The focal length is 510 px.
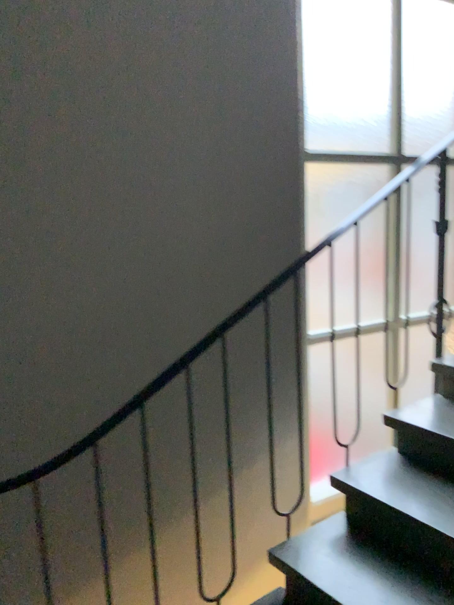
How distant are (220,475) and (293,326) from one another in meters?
0.66

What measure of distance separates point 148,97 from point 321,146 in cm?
103

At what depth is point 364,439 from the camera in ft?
8.71

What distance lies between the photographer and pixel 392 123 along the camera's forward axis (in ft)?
8.56

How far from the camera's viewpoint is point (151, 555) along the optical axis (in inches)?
57.4

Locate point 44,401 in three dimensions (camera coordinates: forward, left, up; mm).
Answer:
(1617, 579, -339)

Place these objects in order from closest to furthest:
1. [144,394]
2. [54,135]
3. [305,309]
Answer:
[54,135]
[144,394]
[305,309]

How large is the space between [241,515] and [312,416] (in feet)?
2.24

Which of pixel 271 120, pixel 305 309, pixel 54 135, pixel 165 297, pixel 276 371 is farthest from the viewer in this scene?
pixel 305 309

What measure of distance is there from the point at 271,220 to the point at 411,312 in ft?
4.06

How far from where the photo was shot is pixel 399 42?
2539mm

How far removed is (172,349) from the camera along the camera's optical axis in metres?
1.84

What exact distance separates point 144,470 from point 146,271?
0.66m

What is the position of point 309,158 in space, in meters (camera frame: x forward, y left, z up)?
(2.39, -0.40, 0.65)

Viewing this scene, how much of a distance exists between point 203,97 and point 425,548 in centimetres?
166

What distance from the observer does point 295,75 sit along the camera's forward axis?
2020mm

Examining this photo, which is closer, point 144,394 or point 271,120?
point 144,394

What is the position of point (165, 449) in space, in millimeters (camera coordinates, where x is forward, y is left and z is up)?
(1885, 225, -571)

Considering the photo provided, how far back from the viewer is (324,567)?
5.19 ft

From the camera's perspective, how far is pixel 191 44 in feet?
5.74

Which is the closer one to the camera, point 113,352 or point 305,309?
point 113,352

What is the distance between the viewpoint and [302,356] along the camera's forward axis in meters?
2.23

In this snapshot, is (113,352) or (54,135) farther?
(113,352)
